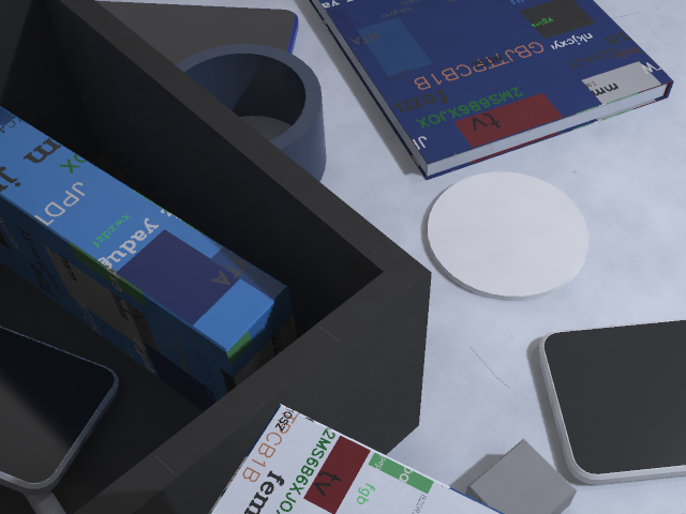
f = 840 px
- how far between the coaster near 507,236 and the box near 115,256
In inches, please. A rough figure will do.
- Roughly 8 inches.
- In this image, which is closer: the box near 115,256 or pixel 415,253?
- The box near 115,256 is nearer.
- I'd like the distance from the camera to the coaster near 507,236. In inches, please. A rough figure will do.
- Somewhere near 17 inches.
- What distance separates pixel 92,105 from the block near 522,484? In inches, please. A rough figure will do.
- About 11 inches apart.
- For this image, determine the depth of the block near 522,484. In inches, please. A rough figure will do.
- It's 14 inches away.
